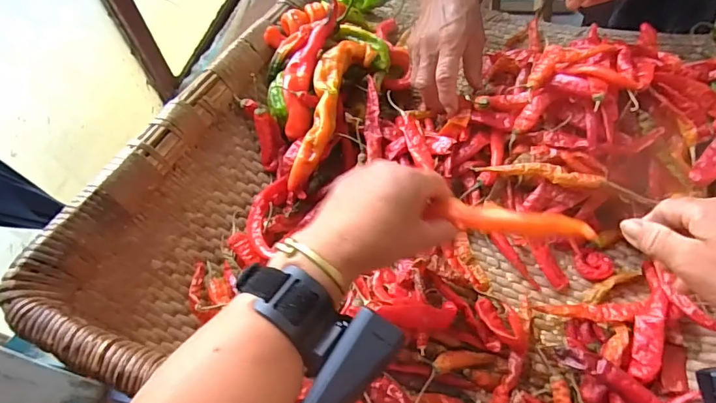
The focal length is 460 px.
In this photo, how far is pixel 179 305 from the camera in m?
0.409

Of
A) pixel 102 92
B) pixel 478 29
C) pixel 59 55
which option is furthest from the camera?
pixel 102 92

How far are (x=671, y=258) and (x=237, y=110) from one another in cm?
41.0

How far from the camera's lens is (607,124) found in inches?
15.90

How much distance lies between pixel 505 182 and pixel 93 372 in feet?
1.233

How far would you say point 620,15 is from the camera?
0.639m

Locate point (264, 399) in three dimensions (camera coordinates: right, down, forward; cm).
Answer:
(-5.1, 10.9, 25.0)

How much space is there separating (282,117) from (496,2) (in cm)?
74.8

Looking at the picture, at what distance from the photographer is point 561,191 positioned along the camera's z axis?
0.425 m

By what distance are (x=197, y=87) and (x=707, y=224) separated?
43.8 cm

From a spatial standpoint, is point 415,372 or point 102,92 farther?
point 102,92

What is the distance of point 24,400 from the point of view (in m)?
0.600

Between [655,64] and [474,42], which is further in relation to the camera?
[474,42]

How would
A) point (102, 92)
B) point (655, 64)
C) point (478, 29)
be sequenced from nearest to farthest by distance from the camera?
point (655, 64) < point (478, 29) < point (102, 92)

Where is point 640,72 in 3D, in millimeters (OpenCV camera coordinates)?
(253, -116, 409)

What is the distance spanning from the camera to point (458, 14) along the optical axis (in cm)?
46.6

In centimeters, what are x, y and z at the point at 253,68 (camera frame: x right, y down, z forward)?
(-11.8, -15.0, 51.2)

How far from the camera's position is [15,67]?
0.730m

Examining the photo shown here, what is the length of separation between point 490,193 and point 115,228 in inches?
13.42

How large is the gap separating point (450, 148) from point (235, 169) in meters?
0.223

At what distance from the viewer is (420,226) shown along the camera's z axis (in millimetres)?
326

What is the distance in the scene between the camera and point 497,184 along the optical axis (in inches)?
17.62

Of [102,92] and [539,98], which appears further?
[102,92]
